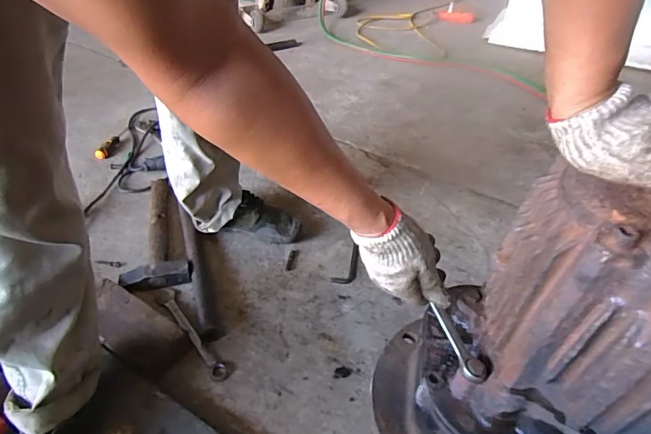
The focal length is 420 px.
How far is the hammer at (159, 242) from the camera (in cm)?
94.5
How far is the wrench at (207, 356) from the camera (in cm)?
76.6
